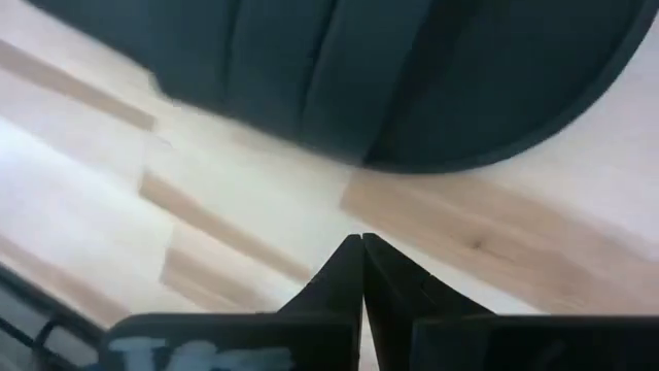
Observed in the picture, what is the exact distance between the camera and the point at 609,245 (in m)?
0.126

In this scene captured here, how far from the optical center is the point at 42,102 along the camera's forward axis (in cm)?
18.1

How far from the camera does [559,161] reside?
12.3 cm

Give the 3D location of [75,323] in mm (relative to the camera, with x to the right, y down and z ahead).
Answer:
(-164, 87, 213)

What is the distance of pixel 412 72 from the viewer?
0.413ft

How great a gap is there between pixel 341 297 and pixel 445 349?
0.022 meters

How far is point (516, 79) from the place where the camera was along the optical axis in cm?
11.9

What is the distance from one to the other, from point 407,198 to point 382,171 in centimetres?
1.5

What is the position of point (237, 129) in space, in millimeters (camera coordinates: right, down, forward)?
(-43, -27, 154)

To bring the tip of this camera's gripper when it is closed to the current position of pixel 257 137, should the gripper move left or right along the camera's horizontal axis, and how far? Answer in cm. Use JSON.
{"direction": "left", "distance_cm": 4.3}

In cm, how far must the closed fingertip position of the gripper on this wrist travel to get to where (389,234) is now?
3.8

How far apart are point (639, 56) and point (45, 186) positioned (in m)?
0.286

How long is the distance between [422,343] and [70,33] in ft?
0.691

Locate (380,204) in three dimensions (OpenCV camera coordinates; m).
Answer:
(0.021, 0.007, 0.142)

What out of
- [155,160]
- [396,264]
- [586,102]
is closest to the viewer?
[396,264]

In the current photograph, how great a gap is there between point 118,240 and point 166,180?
5.2cm

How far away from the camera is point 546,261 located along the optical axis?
0.133m

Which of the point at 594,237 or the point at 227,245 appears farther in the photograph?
the point at 227,245

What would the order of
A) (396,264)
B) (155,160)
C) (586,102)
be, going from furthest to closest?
(155,160) → (586,102) → (396,264)

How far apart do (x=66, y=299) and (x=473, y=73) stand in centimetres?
26.3

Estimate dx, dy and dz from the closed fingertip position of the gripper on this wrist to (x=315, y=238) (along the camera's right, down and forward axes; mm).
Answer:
(-17, 5, 45)

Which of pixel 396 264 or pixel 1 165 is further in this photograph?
pixel 1 165

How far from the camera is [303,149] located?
147 millimetres

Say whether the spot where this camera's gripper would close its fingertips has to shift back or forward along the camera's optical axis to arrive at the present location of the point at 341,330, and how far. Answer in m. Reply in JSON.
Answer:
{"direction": "back", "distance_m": 0.074}

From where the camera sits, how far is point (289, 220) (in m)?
0.156

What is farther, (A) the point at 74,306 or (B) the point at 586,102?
(A) the point at 74,306

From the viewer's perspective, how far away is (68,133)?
0.181 metres
